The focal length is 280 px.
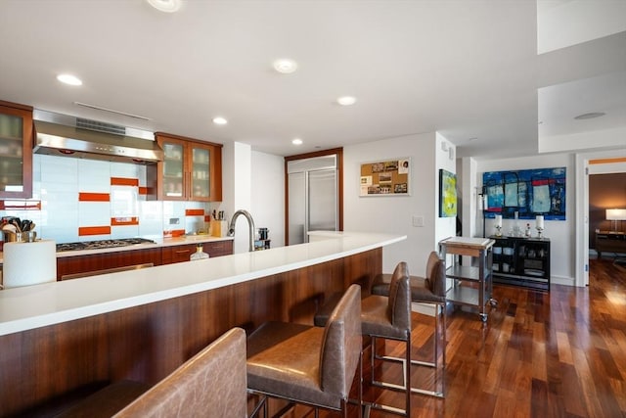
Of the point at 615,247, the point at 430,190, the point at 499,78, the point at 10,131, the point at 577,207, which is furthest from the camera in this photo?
the point at 615,247

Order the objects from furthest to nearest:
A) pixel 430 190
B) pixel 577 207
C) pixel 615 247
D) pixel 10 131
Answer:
1. pixel 615 247
2. pixel 577 207
3. pixel 430 190
4. pixel 10 131

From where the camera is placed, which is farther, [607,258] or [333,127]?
[607,258]

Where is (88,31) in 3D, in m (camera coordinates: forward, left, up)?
(1.46, 1.16, 0.92)

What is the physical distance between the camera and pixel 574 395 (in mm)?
1902

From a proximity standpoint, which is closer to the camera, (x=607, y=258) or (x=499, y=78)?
(x=499, y=78)

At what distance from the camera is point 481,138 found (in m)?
3.75

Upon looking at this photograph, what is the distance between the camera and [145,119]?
2.92m

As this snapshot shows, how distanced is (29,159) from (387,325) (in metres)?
3.26

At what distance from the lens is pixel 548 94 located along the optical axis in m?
2.77

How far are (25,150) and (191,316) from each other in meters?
2.58

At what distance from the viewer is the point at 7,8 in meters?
1.29

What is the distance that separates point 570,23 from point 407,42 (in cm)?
91

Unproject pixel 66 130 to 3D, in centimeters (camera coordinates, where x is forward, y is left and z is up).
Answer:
(266, 233, 74)

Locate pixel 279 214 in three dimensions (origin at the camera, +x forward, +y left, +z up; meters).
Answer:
(5.03, 0.60, -0.10)

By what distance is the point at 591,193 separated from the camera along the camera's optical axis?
705 cm

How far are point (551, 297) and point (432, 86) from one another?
385 centimetres

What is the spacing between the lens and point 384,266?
151 inches

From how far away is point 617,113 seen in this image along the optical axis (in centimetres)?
333

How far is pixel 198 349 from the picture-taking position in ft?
3.99

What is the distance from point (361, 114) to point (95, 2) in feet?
6.79

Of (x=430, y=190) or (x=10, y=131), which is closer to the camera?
(x=10, y=131)

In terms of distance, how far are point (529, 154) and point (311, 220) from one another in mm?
3893
